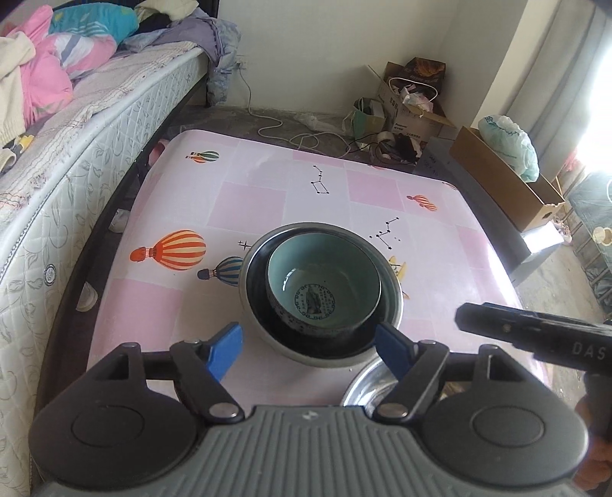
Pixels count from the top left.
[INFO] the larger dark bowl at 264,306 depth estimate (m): 0.262
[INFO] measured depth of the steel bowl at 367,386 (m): 0.245
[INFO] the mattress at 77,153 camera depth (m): 0.419
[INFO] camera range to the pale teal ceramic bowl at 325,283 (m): 0.312
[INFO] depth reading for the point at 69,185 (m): 0.424
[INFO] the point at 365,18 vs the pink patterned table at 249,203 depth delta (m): 0.752
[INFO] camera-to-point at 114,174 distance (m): 0.619
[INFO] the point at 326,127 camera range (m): 1.559
